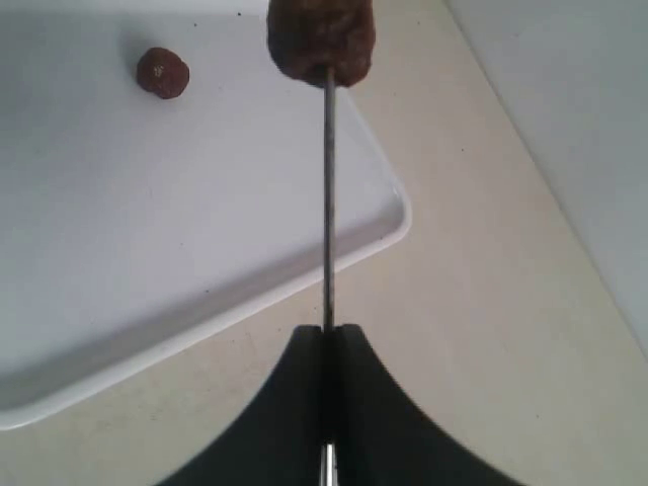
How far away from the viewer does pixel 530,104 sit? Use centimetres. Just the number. 44.3
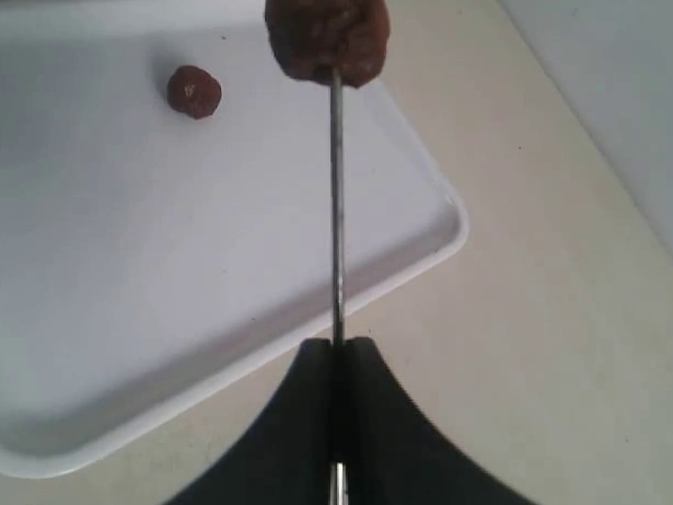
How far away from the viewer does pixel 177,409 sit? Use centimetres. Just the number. 19.9
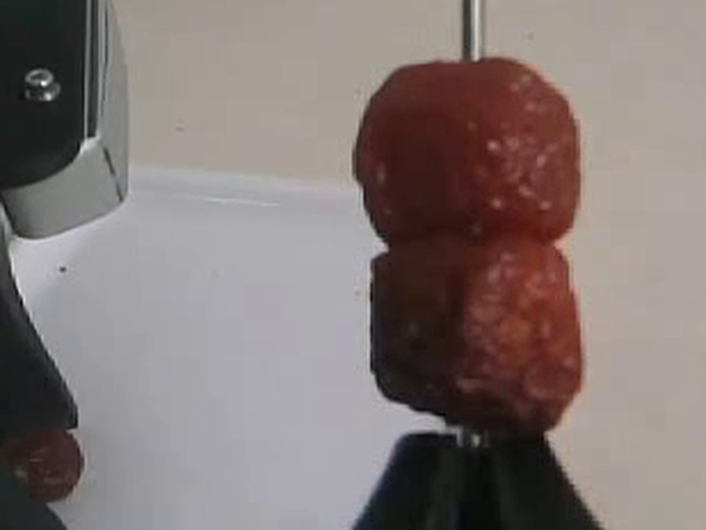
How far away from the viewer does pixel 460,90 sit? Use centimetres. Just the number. 11.2
